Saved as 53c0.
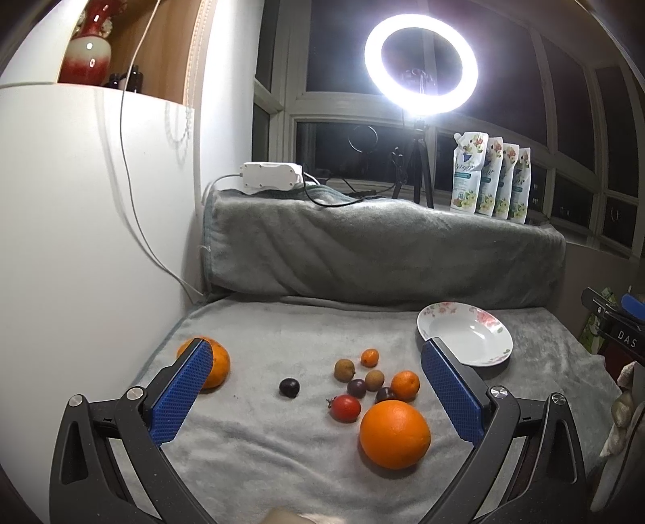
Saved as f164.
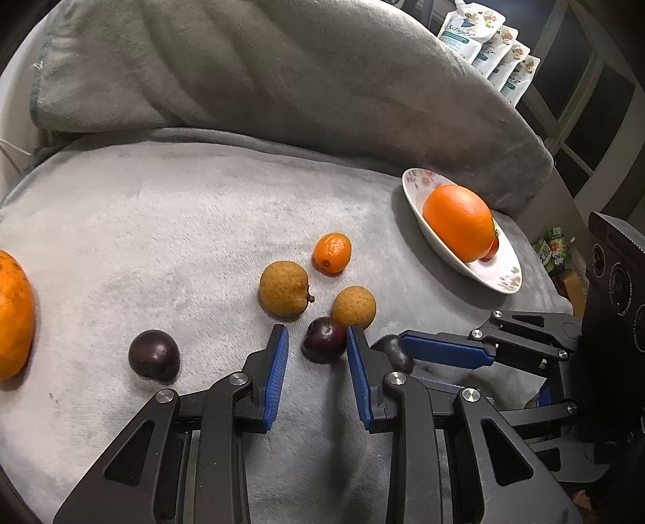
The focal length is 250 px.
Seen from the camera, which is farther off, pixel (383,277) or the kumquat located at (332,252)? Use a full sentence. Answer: Comparing the kumquat located at (332,252) and pixel (383,277), the more distant object is pixel (383,277).
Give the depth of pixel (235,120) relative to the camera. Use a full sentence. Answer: The camera is separated from pixel (235,120) by 0.205 m.
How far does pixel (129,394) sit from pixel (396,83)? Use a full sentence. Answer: The distance from pixel (396,83) to pixel (129,394) is 0.309 m.
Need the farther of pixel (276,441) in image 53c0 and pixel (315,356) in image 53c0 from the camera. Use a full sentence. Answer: Checking pixel (276,441) in image 53c0 against pixel (315,356) in image 53c0, the farther from the camera turns out to be pixel (315,356) in image 53c0.
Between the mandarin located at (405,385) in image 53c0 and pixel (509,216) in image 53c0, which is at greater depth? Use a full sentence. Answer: Out of the mandarin located at (405,385) in image 53c0 and pixel (509,216) in image 53c0, the one further from the camera is pixel (509,216) in image 53c0.
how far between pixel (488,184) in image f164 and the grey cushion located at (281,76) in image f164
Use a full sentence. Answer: The real-world distance between pixel (488,184) in image f164 and the grey cushion located at (281,76) in image f164 is approximately 0.371 m.
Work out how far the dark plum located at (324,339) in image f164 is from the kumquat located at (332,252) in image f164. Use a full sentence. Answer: The Euclidean distance from the dark plum located at (324,339) in image f164 to the kumquat located at (332,252) in image f164 measures 0.056 m.
